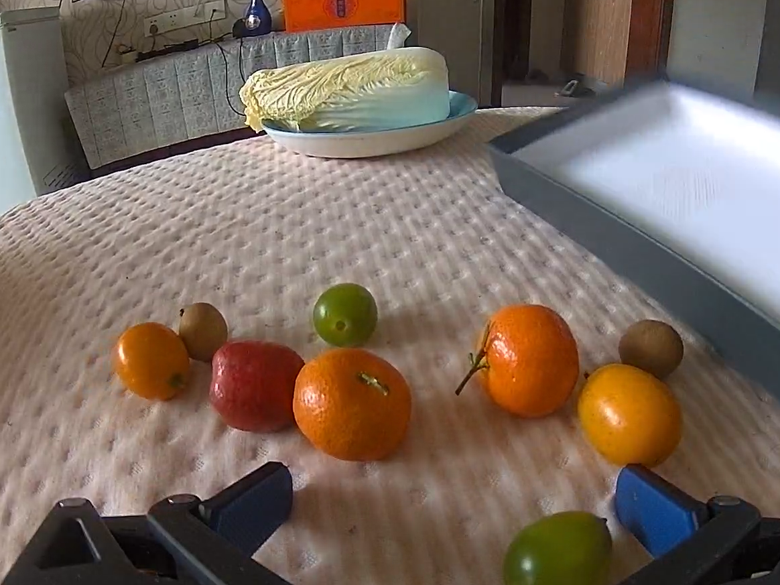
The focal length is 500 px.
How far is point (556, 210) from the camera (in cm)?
28.3
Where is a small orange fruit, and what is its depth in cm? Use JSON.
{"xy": [152, 361], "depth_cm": 17.0}
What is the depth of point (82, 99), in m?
1.18
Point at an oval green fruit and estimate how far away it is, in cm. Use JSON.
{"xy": [557, 562], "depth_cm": 11.4}
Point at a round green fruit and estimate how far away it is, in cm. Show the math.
Location: (344, 315)
Opposite edges: (312, 315), (377, 315)
Apparent size = 377 - 312 = 65 px
Real size ~ 2.7 cm
Distance = focal length * real size / apparent size = 500 * 2.7 / 65 = 20.8 cm
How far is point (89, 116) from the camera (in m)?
1.23
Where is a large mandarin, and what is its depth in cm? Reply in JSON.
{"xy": [353, 405], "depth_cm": 14.7}
